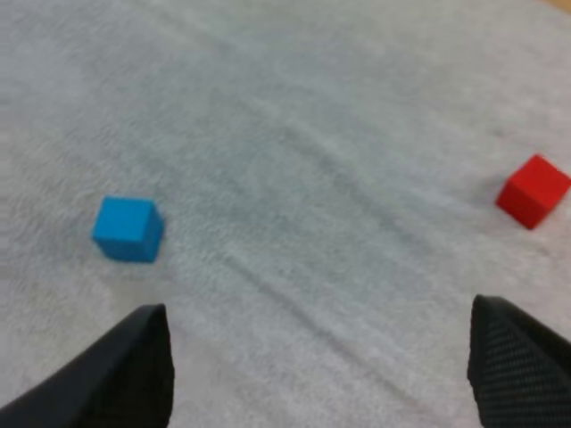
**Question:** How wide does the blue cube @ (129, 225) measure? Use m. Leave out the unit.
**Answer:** 0.058

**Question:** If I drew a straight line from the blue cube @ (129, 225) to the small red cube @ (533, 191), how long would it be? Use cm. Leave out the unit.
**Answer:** 32.7

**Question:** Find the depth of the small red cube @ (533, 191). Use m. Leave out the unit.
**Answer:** 0.444

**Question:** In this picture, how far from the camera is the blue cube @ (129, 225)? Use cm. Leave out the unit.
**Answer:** 43.5

